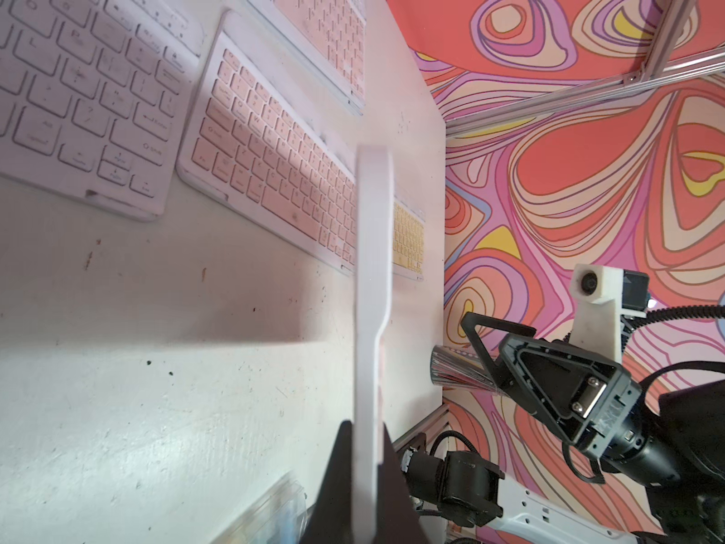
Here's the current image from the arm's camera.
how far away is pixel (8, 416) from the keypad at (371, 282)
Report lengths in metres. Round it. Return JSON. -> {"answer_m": 0.20}
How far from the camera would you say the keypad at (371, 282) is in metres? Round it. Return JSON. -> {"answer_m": 0.05}
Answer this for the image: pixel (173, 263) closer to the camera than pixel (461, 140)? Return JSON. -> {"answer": true}
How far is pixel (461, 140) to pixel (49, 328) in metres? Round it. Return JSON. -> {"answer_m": 0.92}
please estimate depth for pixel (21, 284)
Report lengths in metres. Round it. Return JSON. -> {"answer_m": 0.14}
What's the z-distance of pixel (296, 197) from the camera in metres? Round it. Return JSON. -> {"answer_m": 0.31}
